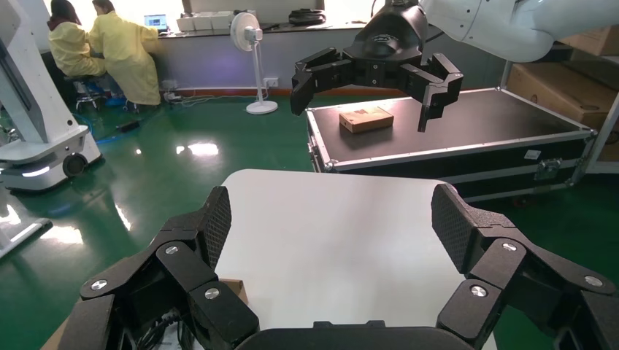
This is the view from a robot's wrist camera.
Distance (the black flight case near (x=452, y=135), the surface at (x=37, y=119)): 8.7 feet.
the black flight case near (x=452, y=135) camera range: 5.2 feet.
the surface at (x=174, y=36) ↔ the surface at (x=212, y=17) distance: 1.5 feet.
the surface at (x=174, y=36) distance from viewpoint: 11.4 feet.
